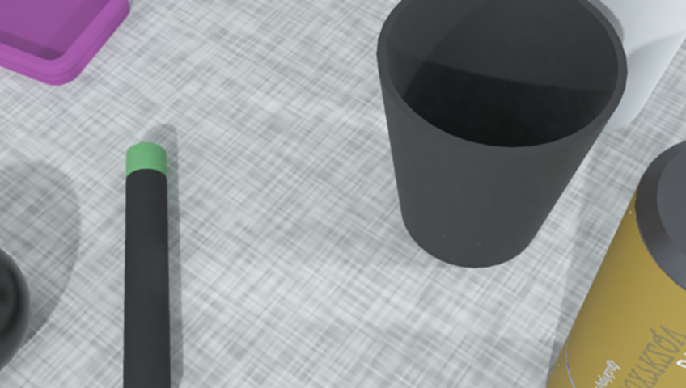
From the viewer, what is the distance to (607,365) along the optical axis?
26.2 cm

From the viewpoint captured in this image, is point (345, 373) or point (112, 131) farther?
point (112, 131)

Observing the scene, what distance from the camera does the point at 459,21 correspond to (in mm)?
339

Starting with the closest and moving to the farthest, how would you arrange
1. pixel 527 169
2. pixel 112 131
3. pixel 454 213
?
1. pixel 527 169
2. pixel 454 213
3. pixel 112 131

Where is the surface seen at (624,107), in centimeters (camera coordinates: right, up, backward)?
(12.0, 3.7, -38.8)

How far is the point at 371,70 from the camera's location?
42.4 centimetres

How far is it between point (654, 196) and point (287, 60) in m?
0.238

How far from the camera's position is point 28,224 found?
377 mm

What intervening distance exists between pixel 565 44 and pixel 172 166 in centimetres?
17.2

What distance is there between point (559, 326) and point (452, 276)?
1.78 inches

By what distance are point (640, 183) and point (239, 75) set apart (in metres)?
0.235

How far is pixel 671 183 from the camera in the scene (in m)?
0.224

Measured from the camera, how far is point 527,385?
1.103ft

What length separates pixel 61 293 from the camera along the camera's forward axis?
35.9 cm

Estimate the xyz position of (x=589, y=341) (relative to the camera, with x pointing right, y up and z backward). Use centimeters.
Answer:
(7.3, -4.4, -26.9)

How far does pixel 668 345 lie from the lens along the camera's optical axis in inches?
9.14

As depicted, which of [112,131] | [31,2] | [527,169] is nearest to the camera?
[527,169]

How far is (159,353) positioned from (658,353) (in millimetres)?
175

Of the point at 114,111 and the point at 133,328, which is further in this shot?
the point at 114,111

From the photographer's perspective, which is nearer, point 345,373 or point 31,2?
point 345,373

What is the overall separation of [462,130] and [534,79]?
1.67 inches

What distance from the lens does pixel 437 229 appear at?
1.123ft

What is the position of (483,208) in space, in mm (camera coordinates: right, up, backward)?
(49, -5, -315)
